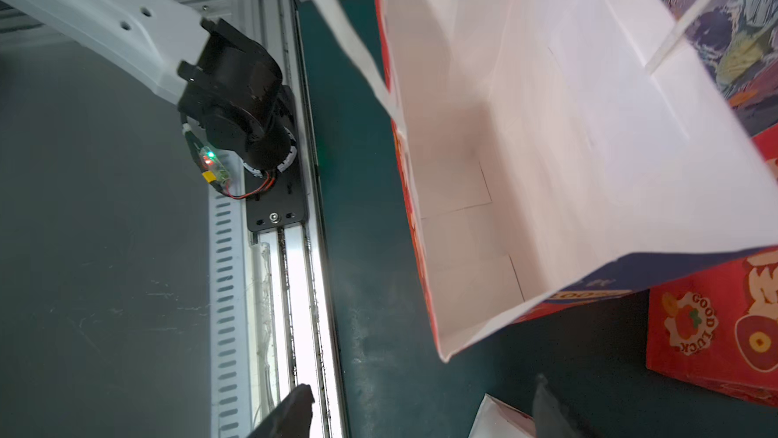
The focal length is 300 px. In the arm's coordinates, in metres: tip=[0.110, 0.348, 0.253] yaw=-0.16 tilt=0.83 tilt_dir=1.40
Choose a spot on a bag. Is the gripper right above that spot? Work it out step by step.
Bag: at (737, 321)
Spot straight below the gripper: (417, 368)
Error right in the picture ≈ 0.273 m
Error up in the picture ≈ 0.041 m
Picture right, in the arm's axes = (cos(yaw), sin(yaw)) = (cos(-0.16), sin(-0.16)) = (0.987, -0.159)
Picture up, in the arm's axes = (-sin(yaw), cos(yaw)) = (0.159, 0.987)
Move = error right × picture right + error up × picture up = 0.273 × (0.987, -0.159) + 0.041 × (0.159, 0.987) = (0.276, -0.003) m
Target = tip + move = (0.110, 0.348) + (0.276, -0.003) = (0.386, 0.345) m
Length of the move = √(0.276² + (-0.003)²) = 0.276 m
Lined up (within 0.02 m)? 0.276 ≥ 0.02, so no
